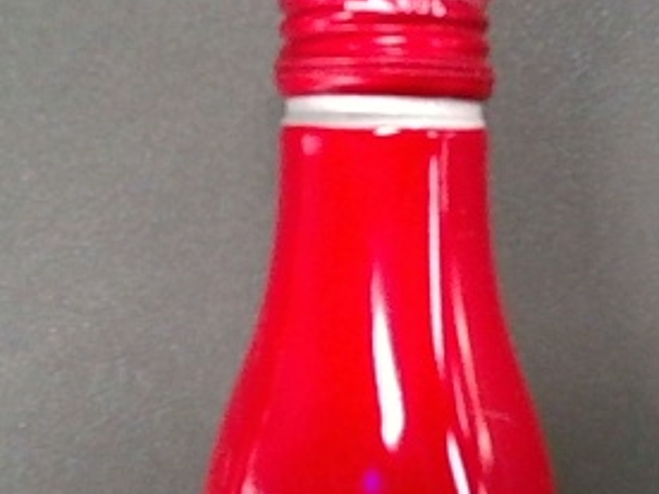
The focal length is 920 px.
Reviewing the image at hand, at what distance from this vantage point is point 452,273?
0.11m

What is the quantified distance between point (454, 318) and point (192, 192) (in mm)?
59

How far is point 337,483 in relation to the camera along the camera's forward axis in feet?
0.34

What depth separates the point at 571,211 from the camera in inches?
5.65

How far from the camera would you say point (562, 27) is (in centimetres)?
14.2

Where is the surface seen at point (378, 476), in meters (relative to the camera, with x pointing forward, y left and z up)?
(0.104, -0.006, -0.026)

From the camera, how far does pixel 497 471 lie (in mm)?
107

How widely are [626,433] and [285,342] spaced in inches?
2.62

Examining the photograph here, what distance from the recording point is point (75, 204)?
15.4cm

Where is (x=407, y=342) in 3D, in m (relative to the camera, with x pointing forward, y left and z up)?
(0.106, -0.009, -0.011)

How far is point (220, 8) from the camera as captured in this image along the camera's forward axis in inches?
5.84

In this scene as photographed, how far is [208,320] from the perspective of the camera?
152 millimetres

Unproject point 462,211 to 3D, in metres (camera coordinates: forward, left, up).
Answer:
(0.110, -0.016, 0.004)

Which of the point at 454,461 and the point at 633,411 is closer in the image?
the point at 454,461

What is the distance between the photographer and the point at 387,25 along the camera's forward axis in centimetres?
10.8

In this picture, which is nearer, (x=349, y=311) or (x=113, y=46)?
(x=349, y=311)

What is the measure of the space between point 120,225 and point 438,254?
0.212ft

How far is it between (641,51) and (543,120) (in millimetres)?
18

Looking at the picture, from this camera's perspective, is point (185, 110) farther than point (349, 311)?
Yes

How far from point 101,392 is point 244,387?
49mm

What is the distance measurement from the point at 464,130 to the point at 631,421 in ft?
0.21
